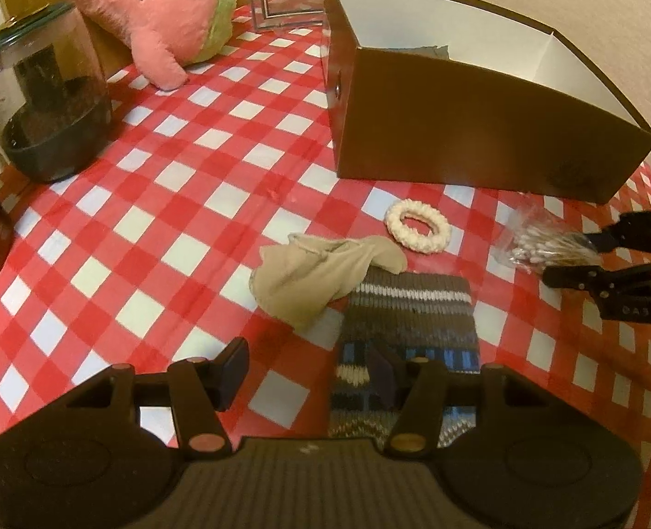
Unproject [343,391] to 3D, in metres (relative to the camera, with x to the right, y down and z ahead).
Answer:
(0.010, 0.070, 0.180)

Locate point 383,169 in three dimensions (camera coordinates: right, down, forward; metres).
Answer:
(0.047, -0.076, 0.269)

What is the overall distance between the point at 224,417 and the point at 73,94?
28.6 centimetres

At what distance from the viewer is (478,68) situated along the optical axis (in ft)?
0.597

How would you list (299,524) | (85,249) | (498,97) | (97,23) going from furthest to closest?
(97,23) → (85,249) → (498,97) → (299,524)

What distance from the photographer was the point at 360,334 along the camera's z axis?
20.1cm

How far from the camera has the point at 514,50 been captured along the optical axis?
0.370 metres

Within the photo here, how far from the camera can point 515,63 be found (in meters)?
0.390

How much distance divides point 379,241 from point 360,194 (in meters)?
0.058

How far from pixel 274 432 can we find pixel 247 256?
0.390ft

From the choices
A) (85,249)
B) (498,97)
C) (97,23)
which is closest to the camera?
(498,97)

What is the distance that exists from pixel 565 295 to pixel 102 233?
0.388 m

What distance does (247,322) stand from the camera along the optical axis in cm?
21.1

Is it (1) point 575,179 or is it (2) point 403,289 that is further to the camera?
(1) point 575,179

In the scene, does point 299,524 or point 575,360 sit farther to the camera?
point 575,360

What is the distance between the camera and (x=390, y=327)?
204 millimetres

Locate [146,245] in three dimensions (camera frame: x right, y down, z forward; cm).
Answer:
(-13.2, -1.4, 22.9)

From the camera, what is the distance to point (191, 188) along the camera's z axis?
0.848 feet

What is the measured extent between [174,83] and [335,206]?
244mm

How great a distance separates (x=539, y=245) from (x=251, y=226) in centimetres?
23.3

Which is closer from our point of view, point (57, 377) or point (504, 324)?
point (57, 377)

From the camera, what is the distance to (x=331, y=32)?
269 millimetres

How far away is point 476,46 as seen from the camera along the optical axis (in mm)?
375
